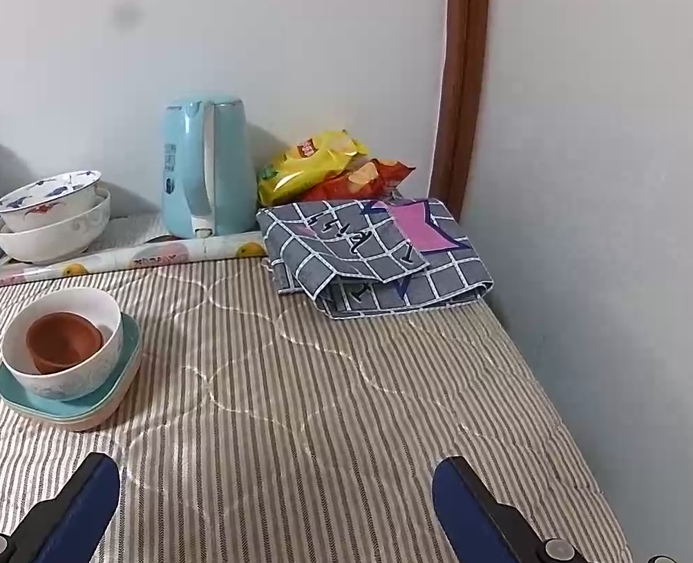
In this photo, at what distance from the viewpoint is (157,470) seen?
294mm

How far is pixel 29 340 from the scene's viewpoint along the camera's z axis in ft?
0.965

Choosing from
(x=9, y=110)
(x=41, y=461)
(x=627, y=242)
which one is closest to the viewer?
(x=41, y=461)

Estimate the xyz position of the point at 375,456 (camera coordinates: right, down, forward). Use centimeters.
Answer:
(2.8, 14.5, 33.5)

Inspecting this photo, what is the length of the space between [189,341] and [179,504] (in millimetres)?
191

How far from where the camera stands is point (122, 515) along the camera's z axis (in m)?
0.255

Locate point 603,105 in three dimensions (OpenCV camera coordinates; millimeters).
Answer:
(326, -227, 429)

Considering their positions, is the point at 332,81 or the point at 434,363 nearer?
the point at 434,363

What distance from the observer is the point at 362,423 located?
1.196 feet

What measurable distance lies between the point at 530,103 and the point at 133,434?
0.669m

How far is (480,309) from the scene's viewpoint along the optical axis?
53.8cm

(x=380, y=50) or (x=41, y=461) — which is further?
(x=380, y=50)

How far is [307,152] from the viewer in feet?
2.130

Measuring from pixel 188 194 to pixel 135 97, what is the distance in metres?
0.253

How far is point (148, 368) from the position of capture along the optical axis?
388 mm

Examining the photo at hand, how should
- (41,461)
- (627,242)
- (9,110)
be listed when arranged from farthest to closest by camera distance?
(9,110) → (627,242) → (41,461)

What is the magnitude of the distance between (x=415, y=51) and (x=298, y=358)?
58.2cm

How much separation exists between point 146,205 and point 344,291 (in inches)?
16.44

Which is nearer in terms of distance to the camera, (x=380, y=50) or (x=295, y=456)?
(x=295, y=456)

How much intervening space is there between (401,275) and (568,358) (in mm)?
277

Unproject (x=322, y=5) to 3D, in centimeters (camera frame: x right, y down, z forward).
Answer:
(-1.9, -45.8, 59.6)

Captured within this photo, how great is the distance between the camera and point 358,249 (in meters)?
0.539

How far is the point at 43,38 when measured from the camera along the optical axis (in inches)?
18.56
